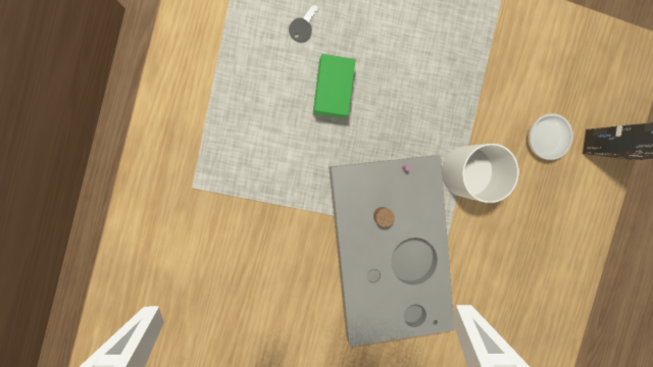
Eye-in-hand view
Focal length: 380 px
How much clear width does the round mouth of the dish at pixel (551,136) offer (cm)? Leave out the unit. 5
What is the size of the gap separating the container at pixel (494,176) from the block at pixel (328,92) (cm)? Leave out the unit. 12
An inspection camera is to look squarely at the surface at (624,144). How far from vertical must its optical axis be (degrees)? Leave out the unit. 90
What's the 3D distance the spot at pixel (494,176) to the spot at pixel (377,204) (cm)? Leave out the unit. 14
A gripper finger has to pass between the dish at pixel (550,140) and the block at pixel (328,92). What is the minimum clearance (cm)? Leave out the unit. 20
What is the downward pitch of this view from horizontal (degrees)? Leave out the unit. 83
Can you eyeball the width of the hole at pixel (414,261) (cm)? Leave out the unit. 5
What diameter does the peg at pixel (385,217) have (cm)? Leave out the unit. 2
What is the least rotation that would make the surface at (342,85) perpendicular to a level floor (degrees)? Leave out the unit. 90
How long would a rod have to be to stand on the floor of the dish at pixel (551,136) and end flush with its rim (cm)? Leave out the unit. 1
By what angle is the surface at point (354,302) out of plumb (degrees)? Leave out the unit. 90
